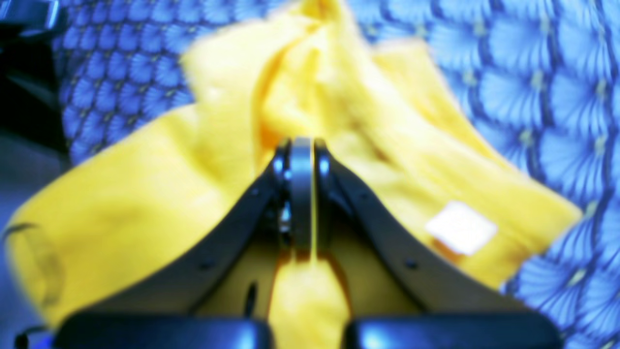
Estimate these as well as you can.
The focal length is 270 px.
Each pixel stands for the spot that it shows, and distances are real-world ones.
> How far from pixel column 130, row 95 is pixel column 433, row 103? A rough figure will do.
Just about 22 centimeters.
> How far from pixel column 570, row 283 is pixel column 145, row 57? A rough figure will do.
Just about 30 centimeters.
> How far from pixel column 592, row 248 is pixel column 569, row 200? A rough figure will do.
Just about 2 centimeters.
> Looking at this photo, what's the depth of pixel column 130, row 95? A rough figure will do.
Around 21 centimeters.
